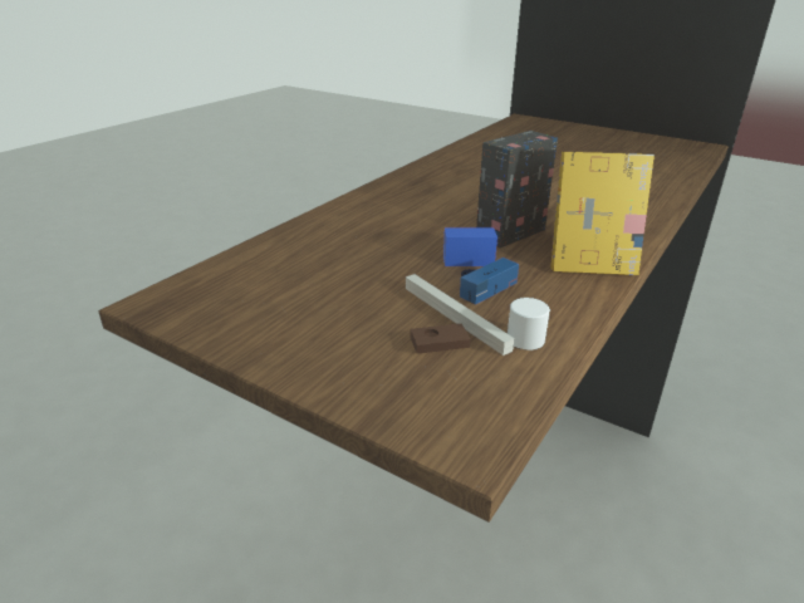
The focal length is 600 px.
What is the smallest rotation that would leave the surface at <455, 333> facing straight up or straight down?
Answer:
1 degree
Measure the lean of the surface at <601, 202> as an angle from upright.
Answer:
16 degrees
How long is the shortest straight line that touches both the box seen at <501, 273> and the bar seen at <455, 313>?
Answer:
0.03 metres
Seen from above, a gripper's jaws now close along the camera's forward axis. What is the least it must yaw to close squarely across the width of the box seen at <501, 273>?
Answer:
43 degrees
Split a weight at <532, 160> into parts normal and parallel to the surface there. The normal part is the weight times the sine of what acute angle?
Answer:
0 degrees
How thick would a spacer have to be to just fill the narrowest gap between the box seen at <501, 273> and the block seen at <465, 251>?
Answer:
0.03 metres
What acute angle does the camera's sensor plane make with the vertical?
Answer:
30 degrees
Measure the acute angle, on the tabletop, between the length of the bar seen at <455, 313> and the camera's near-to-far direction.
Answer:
36 degrees
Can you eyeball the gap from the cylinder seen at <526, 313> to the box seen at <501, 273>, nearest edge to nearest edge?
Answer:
0.07 metres
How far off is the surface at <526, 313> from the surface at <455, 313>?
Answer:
0.10 metres
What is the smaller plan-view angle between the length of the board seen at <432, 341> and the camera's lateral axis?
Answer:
12 degrees
